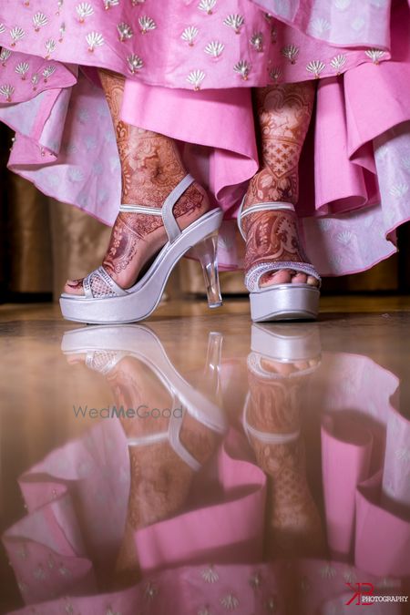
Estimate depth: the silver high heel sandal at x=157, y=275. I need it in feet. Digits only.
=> 4.5
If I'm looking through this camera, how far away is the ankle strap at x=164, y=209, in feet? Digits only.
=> 4.4
